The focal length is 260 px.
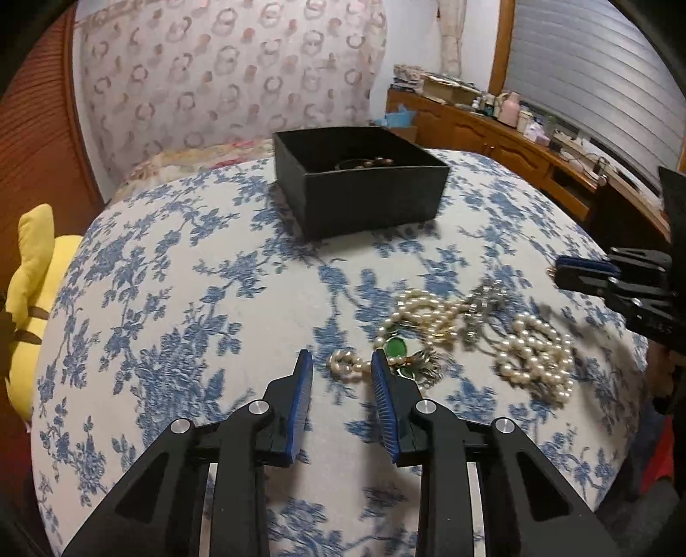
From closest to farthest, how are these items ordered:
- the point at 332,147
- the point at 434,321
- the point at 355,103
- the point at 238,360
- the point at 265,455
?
the point at 265,455, the point at 238,360, the point at 434,321, the point at 332,147, the point at 355,103

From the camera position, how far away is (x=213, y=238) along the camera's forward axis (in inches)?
7.92

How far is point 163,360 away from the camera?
0.127 meters

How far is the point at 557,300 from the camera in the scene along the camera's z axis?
17.8cm

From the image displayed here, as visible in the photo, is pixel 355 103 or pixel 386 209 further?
pixel 355 103

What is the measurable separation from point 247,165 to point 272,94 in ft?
5.879

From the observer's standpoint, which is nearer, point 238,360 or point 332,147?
point 238,360

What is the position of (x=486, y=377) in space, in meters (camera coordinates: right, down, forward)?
(0.085, 0.051, 0.133)

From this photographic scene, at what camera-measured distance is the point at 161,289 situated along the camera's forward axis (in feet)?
0.528

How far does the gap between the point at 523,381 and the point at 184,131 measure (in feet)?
7.122

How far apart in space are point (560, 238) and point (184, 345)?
0.406 meters

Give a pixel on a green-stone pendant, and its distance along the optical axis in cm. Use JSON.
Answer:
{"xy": [396, 348], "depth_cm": 14.2}

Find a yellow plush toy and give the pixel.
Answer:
(31, 274)

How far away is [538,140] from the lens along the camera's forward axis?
95.6cm

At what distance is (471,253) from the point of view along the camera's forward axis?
207 millimetres

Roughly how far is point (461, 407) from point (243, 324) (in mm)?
133

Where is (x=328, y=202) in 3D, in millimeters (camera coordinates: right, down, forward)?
(-10, -63, 178)

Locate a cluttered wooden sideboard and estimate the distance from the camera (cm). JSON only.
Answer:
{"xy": [514, 137], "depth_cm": 99.9}

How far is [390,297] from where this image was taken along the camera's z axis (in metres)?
0.170

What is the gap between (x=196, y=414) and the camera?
110 millimetres

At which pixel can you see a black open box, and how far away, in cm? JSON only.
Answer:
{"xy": [360, 188], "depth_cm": 17.9}
